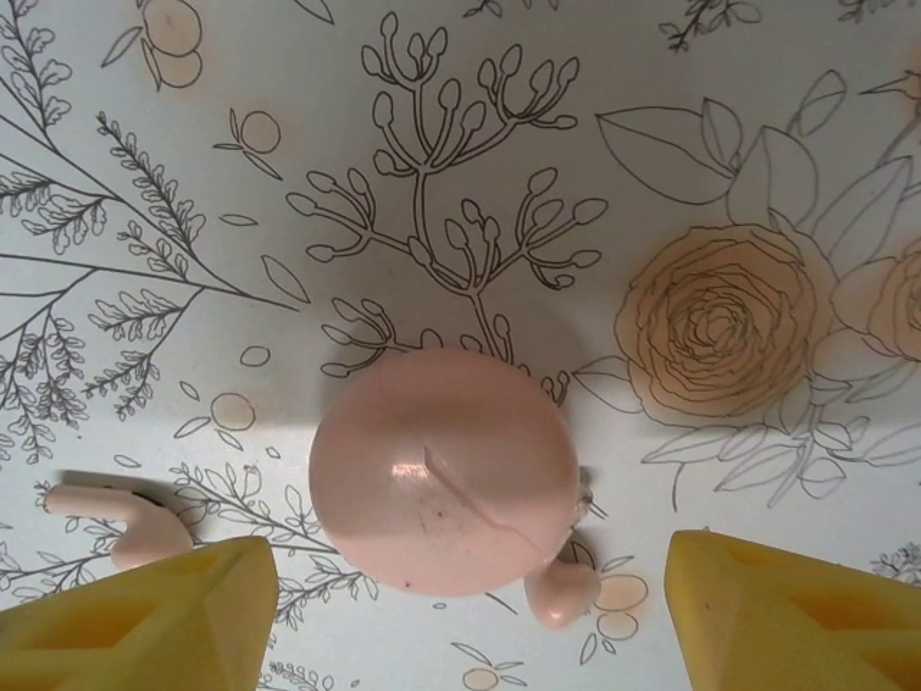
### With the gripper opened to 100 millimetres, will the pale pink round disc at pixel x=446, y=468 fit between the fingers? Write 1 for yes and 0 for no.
1

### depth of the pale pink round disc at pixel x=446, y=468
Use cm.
9.2 centimetres.

